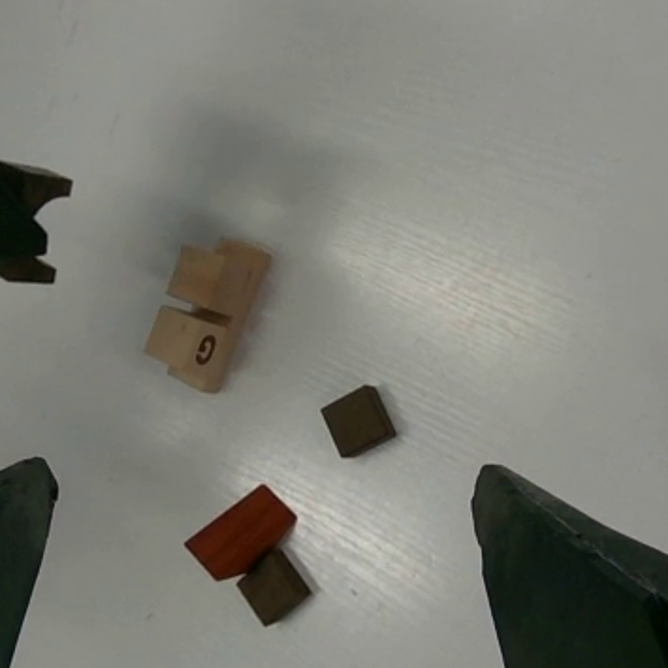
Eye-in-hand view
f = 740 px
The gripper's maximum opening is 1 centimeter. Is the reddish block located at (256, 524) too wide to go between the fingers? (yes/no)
Yes
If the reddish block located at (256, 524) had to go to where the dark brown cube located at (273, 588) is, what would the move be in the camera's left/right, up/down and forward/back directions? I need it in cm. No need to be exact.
Right by 1 centimeter, down by 3 centimeters, back by 1 centimeter
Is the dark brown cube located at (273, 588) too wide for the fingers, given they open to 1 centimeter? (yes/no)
Yes
